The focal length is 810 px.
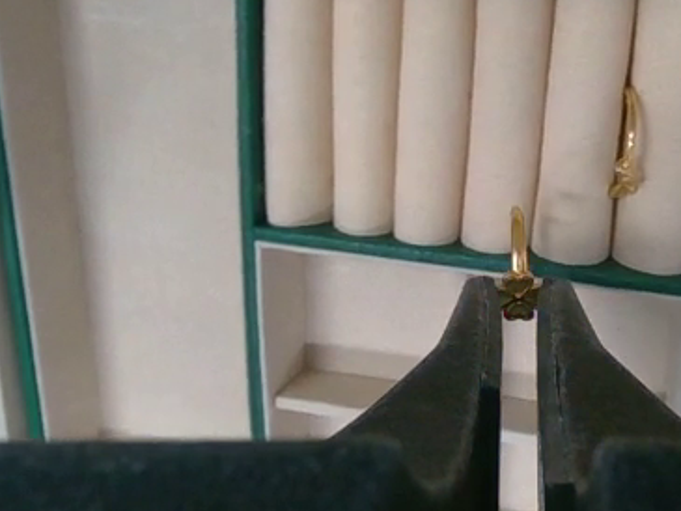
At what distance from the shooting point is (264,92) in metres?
0.181

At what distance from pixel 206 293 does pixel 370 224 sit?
6.0 cm

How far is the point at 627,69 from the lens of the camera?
149 mm

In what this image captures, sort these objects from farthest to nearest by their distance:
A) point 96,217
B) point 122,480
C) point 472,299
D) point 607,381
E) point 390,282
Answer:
1. point 96,217
2. point 390,282
3. point 472,299
4. point 607,381
5. point 122,480

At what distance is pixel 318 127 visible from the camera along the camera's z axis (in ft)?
0.585

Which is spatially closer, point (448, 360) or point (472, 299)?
point (448, 360)

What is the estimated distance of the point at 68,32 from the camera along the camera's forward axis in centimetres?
21.0

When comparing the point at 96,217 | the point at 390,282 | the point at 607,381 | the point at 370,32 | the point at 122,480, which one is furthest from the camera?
the point at 96,217

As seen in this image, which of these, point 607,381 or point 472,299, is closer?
point 607,381

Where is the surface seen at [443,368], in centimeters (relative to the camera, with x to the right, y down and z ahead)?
(1.3, 1.4, 9.9)

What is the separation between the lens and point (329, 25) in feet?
0.560

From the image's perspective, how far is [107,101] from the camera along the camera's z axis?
8.41 inches

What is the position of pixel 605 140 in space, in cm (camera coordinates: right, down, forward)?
(5.2, -2.3, 15.3)

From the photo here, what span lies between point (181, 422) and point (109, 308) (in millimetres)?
37

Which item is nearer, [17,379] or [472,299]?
[472,299]

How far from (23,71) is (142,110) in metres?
0.027

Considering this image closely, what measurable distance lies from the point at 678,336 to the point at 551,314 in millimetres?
61

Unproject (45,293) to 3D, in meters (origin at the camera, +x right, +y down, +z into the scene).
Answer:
(-0.072, 0.009, 0.227)

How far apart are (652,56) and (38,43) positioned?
14.3cm

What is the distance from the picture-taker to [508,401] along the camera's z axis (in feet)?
0.289

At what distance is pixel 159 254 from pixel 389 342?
2.54 inches

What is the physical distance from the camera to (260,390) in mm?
202

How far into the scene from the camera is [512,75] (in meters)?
0.156
